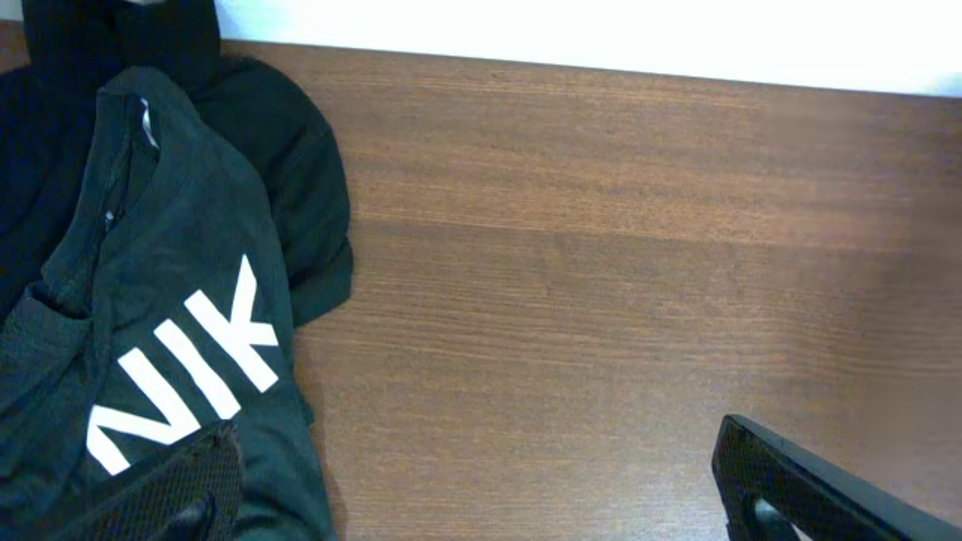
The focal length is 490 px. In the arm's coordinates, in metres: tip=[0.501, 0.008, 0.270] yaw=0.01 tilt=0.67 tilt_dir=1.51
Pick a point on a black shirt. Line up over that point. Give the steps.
Black shirt: at (167, 331)
Spot straight below the gripper: (459, 392)
Offset right in the picture ≈ -0.207 m
Offset up in the picture ≈ 0.041 m
Picture right, in the arm's axes = (cos(yaw), sin(yaw)) = (cos(0.01), sin(0.01)) = (1.000, 0.010)
Picture up, in the arm's axes = (-sin(yaw), cos(yaw)) = (-0.010, 1.000)
Move = offset right * picture right + offset up * picture up = -0.207 * (1.000, 0.010) + 0.041 * (-0.010, 1.000) = (-0.207, 0.039) m
New position = tip + move = (0.501, 0.008) + (-0.207, 0.039) = (0.294, 0.047) m
Distance to move = sqrt((-0.207)^2 + 0.039^2) = 0.211 m
Lined up before the move (within 0.02 m)? 0.211 >= 0.02, so no
